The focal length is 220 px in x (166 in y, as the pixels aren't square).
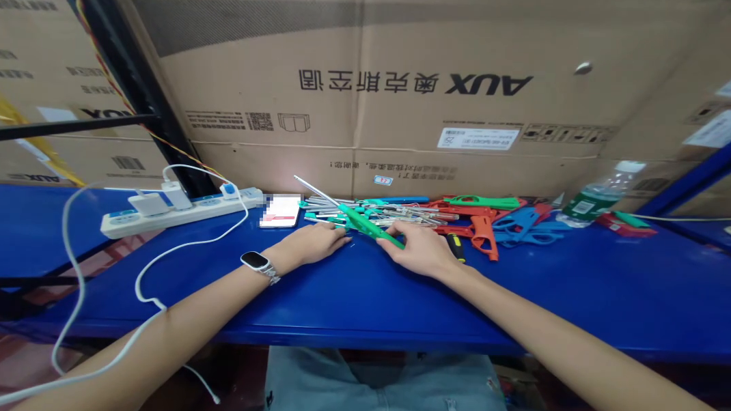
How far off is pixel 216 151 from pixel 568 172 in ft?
2.59

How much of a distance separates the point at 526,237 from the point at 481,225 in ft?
0.27

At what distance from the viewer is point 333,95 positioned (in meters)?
0.41

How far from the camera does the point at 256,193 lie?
50.9 centimetres

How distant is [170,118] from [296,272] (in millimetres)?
468

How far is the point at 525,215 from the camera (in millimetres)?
486

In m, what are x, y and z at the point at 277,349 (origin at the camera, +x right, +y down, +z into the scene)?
(-0.182, 0.390, 0.412)

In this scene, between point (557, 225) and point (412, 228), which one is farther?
point (557, 225)

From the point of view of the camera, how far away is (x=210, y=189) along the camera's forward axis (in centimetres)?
54.6

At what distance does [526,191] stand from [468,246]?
0.30 meters

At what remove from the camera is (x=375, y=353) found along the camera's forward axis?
62.7cm

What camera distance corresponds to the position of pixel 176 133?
0.45 metres

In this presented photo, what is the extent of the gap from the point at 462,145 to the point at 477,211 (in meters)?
0.19

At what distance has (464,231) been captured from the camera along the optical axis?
449mm

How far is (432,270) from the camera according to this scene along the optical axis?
28.6cm

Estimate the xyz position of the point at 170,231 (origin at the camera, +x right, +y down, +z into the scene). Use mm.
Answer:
(-402, 72, 428)

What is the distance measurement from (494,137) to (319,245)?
0.43m

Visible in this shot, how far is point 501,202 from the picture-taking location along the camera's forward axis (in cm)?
51.0

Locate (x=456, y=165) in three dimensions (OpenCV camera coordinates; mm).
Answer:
(200, -114, 509)
